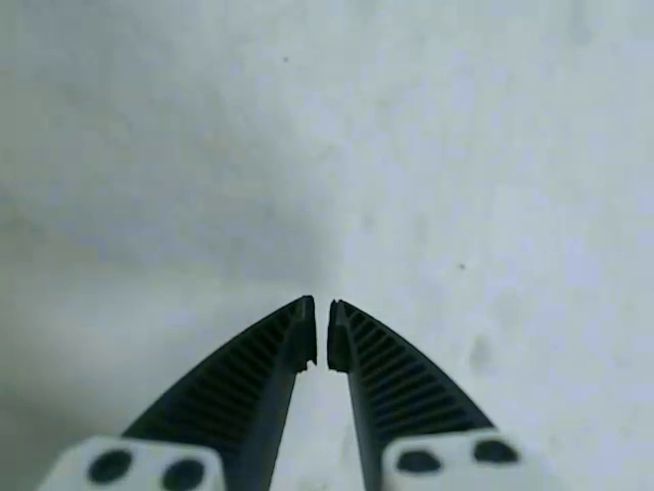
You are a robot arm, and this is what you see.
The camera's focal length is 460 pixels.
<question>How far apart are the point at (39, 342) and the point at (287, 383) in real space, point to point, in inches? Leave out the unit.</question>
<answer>3.3</answer>
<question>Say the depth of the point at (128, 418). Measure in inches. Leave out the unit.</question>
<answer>5.8</answer>
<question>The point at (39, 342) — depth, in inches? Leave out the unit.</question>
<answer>5.4</answer>
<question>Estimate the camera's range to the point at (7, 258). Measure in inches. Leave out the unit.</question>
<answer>5.1</answer>
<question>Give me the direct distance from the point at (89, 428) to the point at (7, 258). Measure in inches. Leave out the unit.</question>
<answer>2.3</answer>
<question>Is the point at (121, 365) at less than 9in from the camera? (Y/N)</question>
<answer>Y</answer>
